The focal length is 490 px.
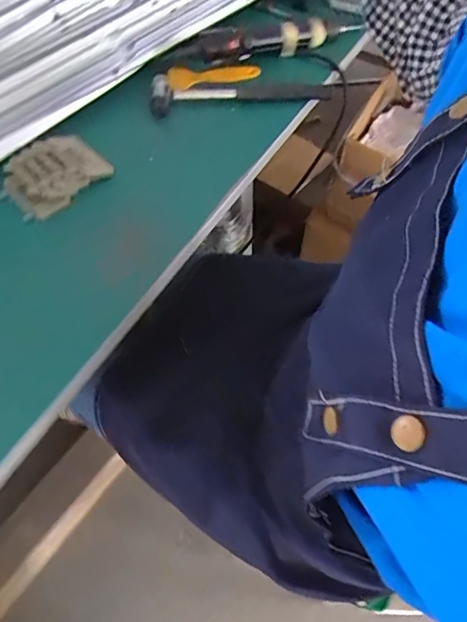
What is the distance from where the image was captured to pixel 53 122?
2.090 feet

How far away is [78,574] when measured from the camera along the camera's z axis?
1.132m

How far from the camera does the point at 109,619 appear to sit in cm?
111.3

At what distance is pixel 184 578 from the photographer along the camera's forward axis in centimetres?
120.0

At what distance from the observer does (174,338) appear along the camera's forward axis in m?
0.675

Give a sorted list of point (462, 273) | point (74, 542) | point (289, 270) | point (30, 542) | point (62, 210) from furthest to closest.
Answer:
point (74, 542), point (30, 542), point (289, 270), point (62, 210), point (462, 273)

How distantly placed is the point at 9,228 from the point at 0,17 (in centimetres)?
27.9

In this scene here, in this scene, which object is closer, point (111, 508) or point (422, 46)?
point (422, 46)

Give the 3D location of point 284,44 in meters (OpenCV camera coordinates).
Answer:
(0.073, -0.378, 0.695)

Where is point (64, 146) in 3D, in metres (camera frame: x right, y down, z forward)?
(-0.214, -0.208, 0.622)

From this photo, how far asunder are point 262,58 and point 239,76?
0.139 feet

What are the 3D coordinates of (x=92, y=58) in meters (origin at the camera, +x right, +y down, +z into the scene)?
(-0.176, -0.317, 0.615)

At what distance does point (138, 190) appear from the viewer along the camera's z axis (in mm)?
656

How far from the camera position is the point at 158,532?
4.030 feet

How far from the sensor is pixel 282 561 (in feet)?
1.638

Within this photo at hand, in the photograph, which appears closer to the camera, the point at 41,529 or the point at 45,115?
the point at 45,115

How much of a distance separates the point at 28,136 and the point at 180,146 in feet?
0.627

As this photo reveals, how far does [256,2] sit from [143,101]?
0.243 m

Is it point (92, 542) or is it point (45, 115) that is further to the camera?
point (92, 542)

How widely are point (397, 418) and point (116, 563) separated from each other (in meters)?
1.153

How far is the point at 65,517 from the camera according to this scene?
43.23 inches

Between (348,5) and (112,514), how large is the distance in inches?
46.11

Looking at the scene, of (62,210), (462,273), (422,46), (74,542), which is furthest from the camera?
(74,542)
